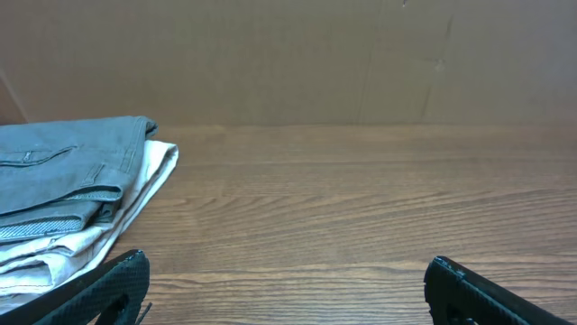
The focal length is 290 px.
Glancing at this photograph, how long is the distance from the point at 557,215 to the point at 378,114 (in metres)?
0.338

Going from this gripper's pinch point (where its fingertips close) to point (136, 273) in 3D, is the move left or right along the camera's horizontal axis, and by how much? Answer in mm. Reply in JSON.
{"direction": "left", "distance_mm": 46}

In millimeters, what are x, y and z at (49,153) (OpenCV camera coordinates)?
(-284, -12, 342)

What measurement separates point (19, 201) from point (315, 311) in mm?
290

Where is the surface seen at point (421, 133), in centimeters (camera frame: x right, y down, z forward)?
(26.9, -6.2, 59.8)

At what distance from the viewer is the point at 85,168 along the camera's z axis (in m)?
0.305

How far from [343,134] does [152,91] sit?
0.375 m

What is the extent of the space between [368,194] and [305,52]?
28.9 centimetres

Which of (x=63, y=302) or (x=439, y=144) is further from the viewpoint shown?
(x=439, y=144)

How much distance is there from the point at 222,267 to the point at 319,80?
15.83 inches

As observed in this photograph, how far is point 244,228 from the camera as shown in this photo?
34.6 cm

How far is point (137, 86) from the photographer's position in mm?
543

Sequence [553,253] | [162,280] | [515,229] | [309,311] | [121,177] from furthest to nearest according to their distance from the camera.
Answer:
[515,229] → [553,253] → [121,177] → [162,280] → [309,311]

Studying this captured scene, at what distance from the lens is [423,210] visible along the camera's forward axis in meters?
0.385

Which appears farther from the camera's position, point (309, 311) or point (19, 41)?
point (19, 41)

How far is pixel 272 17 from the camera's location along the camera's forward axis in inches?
19.70

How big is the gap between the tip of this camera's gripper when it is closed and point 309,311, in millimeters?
191

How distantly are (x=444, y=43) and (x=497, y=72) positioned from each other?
142mm

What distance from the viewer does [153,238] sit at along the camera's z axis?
32.6 cm

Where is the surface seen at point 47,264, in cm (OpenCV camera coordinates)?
(-20.6, 8.5, 24.6)

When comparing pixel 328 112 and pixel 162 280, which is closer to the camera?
pixel 162 280

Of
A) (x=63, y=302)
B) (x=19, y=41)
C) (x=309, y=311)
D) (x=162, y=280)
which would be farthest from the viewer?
(x=19, y=41)

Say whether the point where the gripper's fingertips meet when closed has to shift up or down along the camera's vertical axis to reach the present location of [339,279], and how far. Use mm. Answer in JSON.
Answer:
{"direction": "down", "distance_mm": 81}

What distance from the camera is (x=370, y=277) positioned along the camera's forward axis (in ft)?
0.956

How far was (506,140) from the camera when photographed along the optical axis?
0.584 m

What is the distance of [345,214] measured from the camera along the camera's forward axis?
1.228 ft

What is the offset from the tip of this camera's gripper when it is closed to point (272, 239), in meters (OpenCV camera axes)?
(-0.019, 0.053, 0.237)
